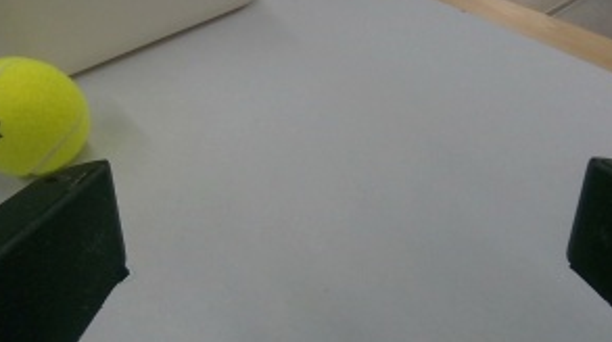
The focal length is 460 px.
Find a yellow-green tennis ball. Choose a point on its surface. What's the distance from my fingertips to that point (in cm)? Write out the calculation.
Where the fingertips would meet: at (348, 209), depth: about 11.2 cm
Yellow-green tennis ball: at (19, 107), depth: about 23.1 cm
Ahead = object depth - fingertip depth = 23.1 - 11.2 = 11.9 cm
Right of the fingertips: about -15.9 cm
Down from the fingertips: about -4.5 cm
Straight-line distance = sqrt(ahead^2 + right^2 + down^2) = sqrt(11.9^2 + (-15.9)^2 + (-4.5)^2) = 20.4 cm
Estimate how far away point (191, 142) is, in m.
0.297
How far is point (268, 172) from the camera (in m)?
0.279
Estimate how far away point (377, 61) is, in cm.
36.9
